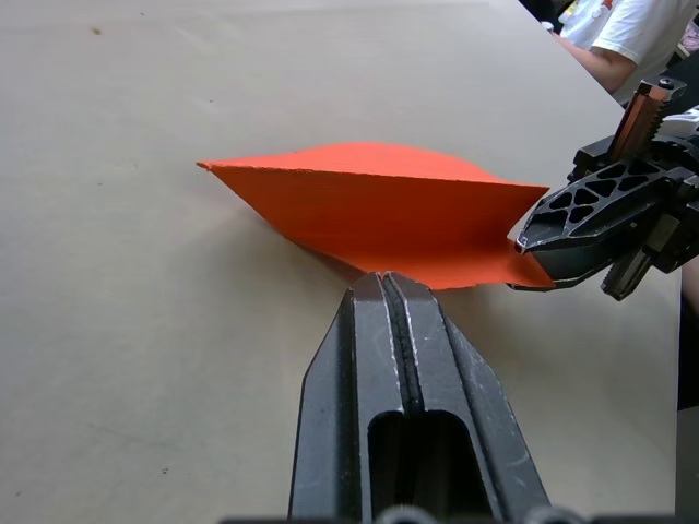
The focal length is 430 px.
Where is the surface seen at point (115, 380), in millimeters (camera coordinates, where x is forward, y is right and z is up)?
(128, -70, -36)

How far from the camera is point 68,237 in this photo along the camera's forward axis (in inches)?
5.71

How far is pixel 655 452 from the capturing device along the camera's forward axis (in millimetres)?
219

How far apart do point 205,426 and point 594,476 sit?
17.2cm

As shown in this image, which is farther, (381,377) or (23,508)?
(23,508)

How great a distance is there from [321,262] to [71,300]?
92 mm

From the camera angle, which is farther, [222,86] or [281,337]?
[222,86]

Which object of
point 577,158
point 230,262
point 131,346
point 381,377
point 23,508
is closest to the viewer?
point 381,377

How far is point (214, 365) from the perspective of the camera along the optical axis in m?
0.14

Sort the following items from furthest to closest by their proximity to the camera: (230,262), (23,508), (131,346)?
(230,262), (131,346), (23,508)

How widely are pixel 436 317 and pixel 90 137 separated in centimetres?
16.6

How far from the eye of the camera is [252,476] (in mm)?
131

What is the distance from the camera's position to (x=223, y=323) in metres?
0.15

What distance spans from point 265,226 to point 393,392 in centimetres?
13.6

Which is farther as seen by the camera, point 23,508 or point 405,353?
point 23,508

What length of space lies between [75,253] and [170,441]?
0.230ft

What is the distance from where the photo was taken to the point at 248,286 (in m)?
0.17

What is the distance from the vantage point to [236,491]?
0.13m

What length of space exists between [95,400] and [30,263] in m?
0.05

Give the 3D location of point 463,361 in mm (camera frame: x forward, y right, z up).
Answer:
(66, 18, -16)

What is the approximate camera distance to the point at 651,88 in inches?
7.09

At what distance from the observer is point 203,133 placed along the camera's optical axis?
0.20m

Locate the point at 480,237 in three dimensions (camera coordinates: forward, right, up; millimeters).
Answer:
(192, 58, 10)
